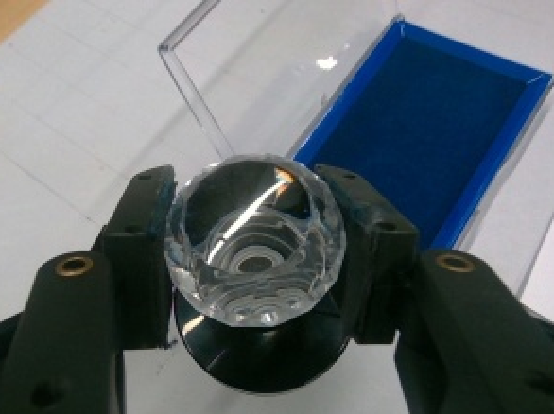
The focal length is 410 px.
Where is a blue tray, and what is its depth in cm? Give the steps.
Pixel: (422, 125)
Edge pixels: (352, 78), (498, 168)
Apparent size = √((498 - 352)² + (168 - 78)²) = 172 px
Real size ≈ 8.2 cm
Depth = focal length · real size / apparent size = 410 · 8.2 / 172 = 19.5 cm
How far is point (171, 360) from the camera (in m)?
0.184
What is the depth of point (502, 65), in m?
0.206
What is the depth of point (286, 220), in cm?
9.8
